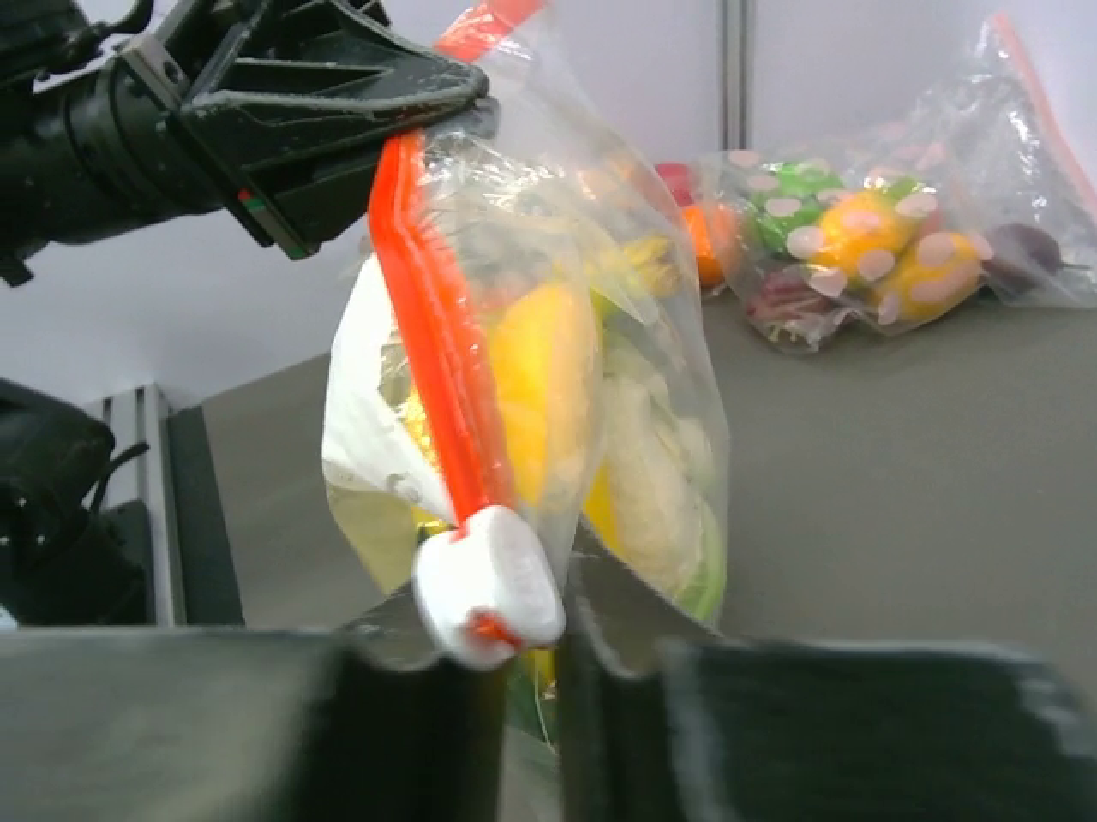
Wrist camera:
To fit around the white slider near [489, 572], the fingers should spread 0.7 inches.
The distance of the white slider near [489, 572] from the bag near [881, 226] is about 19.1 inches.
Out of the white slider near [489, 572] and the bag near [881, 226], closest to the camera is the white slider.
